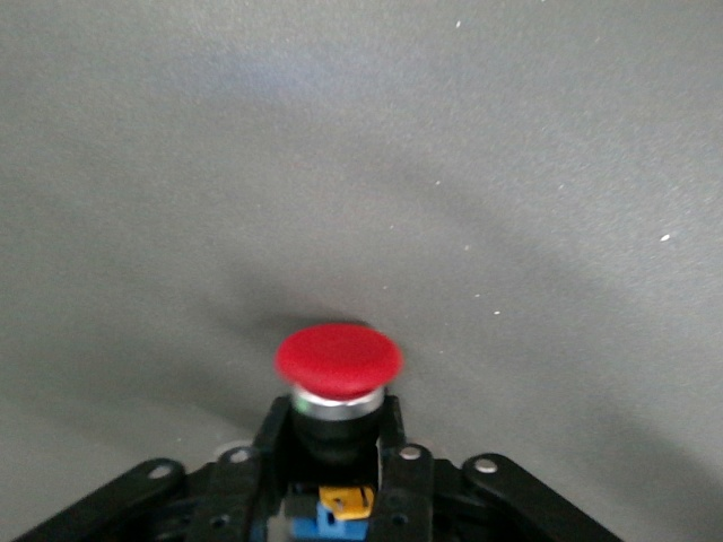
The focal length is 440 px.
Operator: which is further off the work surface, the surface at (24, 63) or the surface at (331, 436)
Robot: The surface at (331, 436) is higher.
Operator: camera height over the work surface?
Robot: The camera is at 141 millimetres.
